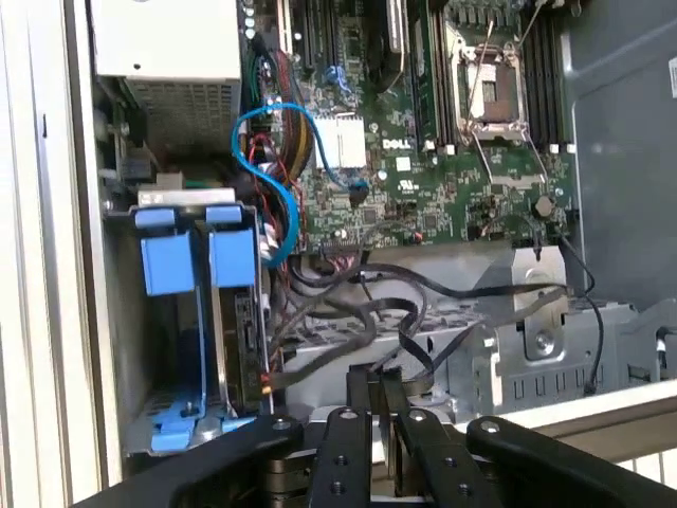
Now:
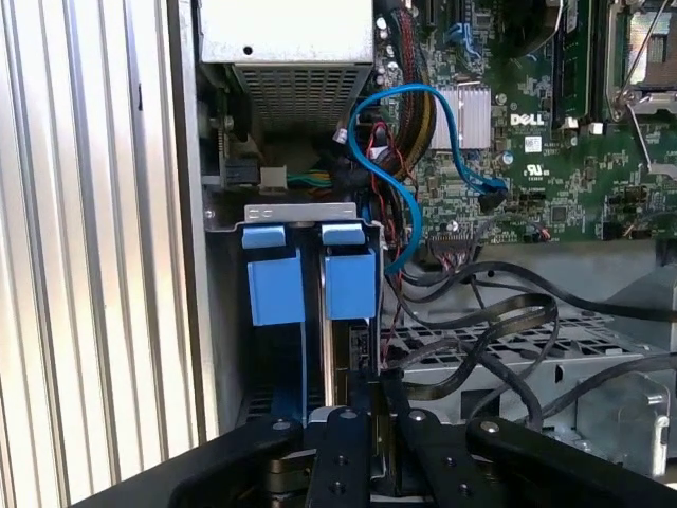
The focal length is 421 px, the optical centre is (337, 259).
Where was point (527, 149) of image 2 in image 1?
[398, 168]
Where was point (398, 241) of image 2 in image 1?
[283, 237]
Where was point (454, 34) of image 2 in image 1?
[329, 75]
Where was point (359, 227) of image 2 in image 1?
[237, 208]
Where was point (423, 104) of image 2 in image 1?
[299, 122]
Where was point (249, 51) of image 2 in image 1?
[137, 67]
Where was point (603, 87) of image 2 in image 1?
[453, 119]
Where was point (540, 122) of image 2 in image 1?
[407, 146]
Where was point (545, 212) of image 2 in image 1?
[419, 219]
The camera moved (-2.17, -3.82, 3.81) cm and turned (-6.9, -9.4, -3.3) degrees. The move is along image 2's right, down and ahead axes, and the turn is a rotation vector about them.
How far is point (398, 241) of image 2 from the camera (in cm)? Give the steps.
In image 1: (283, 237)
Lens distortion: small
With the camera's turn undone = (283, 237) rotated by (6.9, 9.4, 3.3) degrees = (355, 185)
Shift in y = 185 − 241 = -56 px
Pixels from centre = 185 − 259 = -74 px
Depth = (focal length × move down − pixels from centre × move ahead) / shift = (421 × (-3.82) − (-74) × 3.81) / (-56) = (-1608.22 − (-281.94)) / (-56) = -1326.28 / (-56) = 23.7 cm
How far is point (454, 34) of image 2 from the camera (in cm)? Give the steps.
In image 1: (329, 75)
Lens distortion: small
With the camera's turn undone = (329, 75) rotated by (6.9, 9.4, 3.3) degrees = (413, 10)
Shift in x = 413 − 454 = -41 px
Pixels from centre = 413 − 337 = 76 px
Depth = (focal length × move right − pixels from centre × move ahead) / shift = (421 × (-2.17) − 76 × 3.81) / (-41) = (-913.57 − 289.56) / (-41) = -1203.13 / (-41) = 29.3 cm
